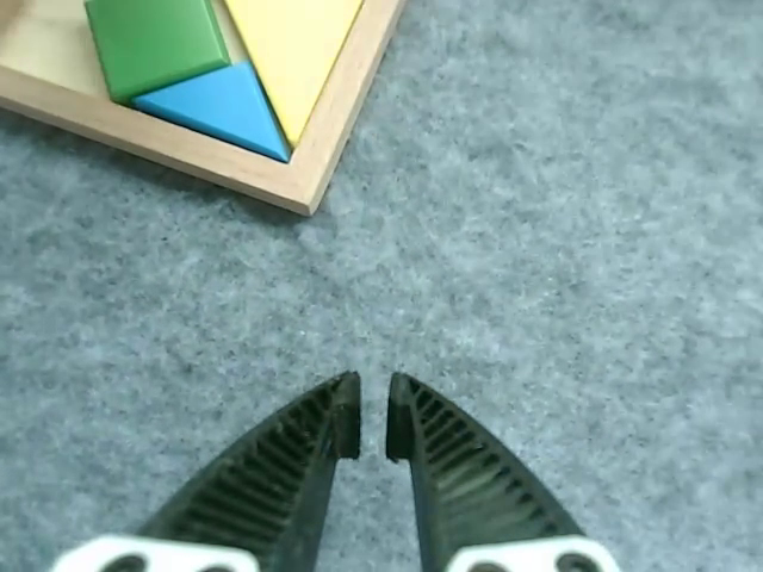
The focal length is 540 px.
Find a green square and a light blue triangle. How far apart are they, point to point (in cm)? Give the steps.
Green square: at (155, 44), depth ≈ 15.4 cm
Light blue triangle: at (221, 104), depth ≈ 15.1 cm
Difference across the image ≈ 2.7 cm
Depth difference = 15.4 − 15.1 = 0.3 cm
Straight-line distance = √(difference across the image² + depth difference²) = √(2.7² + 0.3²) = 2.7 cm
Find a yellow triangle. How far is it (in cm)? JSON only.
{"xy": [292, 38], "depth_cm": 15.8}
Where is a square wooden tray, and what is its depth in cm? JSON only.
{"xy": [51, 78], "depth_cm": 16.0}
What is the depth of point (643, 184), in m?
0.160
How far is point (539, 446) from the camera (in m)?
0.141
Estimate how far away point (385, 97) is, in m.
0.165
